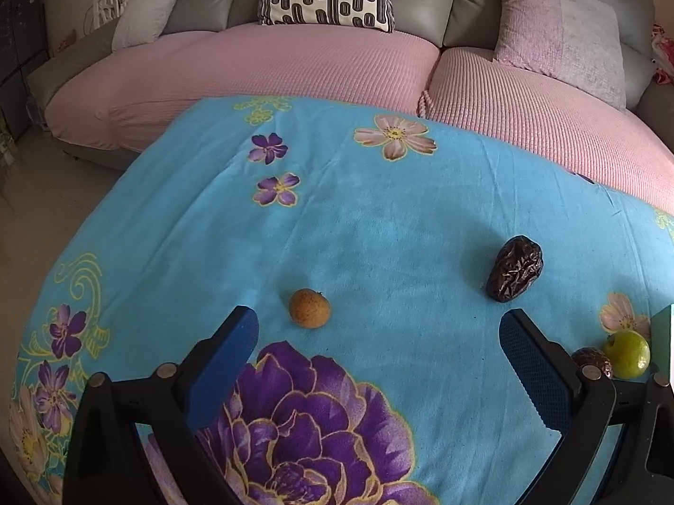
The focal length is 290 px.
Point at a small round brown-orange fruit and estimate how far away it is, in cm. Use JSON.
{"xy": [309, 307], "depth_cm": 16.4}
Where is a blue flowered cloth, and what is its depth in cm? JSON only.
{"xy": [257, 200], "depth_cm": 23.2}
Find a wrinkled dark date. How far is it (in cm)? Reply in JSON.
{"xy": [517, 269], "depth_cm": 19.4}
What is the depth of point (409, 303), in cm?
19.2
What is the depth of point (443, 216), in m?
0.245
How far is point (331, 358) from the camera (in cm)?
16.2
